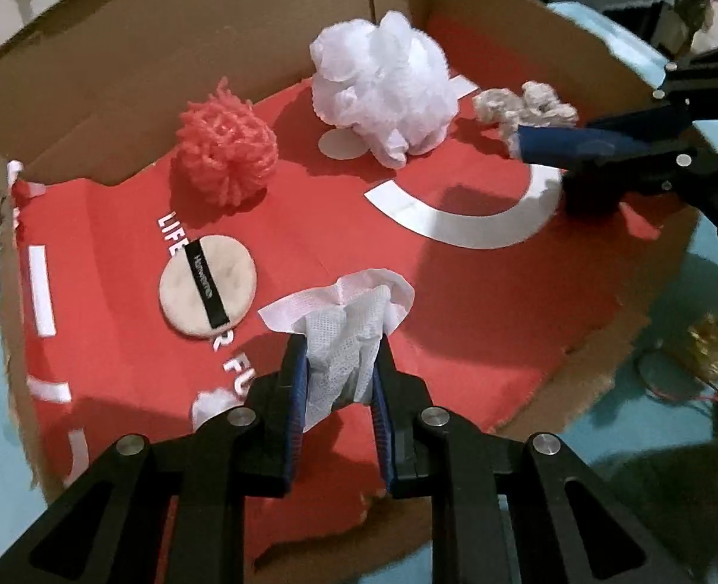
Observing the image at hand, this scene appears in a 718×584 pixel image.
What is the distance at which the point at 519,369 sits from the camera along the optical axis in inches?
5.95

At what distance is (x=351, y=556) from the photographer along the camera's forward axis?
0.104 m

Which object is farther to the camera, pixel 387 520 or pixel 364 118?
pixel 364 118

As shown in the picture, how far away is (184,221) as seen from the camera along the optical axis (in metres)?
0.194

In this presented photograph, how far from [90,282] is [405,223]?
0.560 ft

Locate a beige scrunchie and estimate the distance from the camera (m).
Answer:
(526, 109), 0.193 m

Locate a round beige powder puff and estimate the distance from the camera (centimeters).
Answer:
(208, 287), 16.4 centimeters

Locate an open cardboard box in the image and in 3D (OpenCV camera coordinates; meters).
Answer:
[220, 22], at (-0.081, -0.159, 0.164)

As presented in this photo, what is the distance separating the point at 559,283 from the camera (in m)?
0.168

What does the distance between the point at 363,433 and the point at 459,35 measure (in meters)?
0.291

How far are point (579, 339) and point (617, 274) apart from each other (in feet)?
0.165

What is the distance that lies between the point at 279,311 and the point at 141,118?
171mm

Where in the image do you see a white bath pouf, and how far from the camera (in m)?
(383, 85), 0.157 m

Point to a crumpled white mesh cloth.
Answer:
(345, 331)

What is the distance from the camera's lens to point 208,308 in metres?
0.160

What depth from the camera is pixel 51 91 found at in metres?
0.127

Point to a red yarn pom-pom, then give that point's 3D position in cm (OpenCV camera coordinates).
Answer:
(226,153), at (-5.9, -6.2, 14.9)

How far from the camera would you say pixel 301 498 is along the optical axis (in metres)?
0.133

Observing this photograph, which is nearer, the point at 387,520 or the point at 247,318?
the point at 387,520

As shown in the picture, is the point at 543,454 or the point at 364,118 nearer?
the point at 543,454

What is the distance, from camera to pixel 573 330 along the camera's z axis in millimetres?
155

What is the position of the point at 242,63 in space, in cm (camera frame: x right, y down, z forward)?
(-7.5, -14.8, 19.7)

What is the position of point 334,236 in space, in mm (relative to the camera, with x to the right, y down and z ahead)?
(-13, -28, 184)
